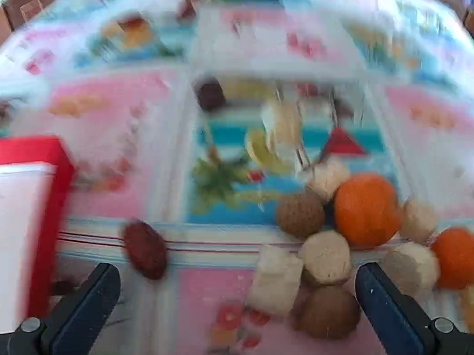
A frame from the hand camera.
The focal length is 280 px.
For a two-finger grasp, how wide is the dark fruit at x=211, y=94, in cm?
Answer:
1.8
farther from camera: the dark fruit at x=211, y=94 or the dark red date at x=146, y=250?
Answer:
dark fruit
